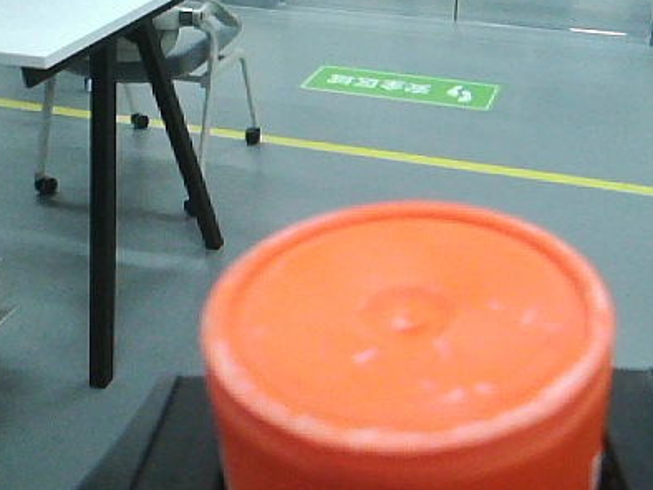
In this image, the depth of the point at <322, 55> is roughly 3.582m.
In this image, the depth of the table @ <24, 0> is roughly 1.655m.
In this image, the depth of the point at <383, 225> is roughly 0.096m.
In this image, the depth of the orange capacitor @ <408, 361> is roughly 0.079m.
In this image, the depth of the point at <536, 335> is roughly 0.080m.
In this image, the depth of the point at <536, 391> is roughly 0.074m.
